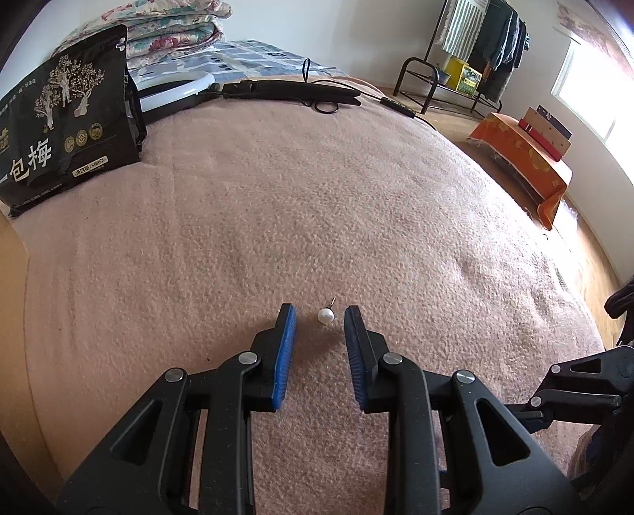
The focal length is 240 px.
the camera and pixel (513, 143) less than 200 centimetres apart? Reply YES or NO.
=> YES
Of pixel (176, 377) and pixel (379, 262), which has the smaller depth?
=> pixel (176, 377)
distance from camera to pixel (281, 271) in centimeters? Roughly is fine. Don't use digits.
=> fourteen centimetres
